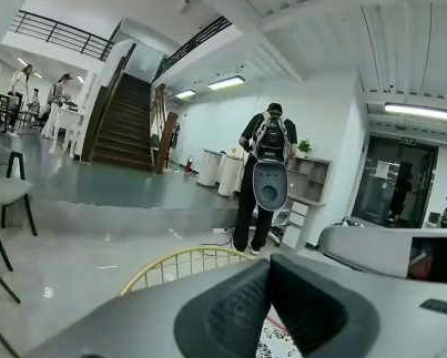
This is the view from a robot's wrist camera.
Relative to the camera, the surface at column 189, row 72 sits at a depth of 354 cm.
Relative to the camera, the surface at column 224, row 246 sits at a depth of 181 cm.
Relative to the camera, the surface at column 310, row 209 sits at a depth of 180 cm.
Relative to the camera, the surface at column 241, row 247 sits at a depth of 180 cm.
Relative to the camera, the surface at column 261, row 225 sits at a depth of 176 cm.
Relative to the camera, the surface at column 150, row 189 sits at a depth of 223 cm.
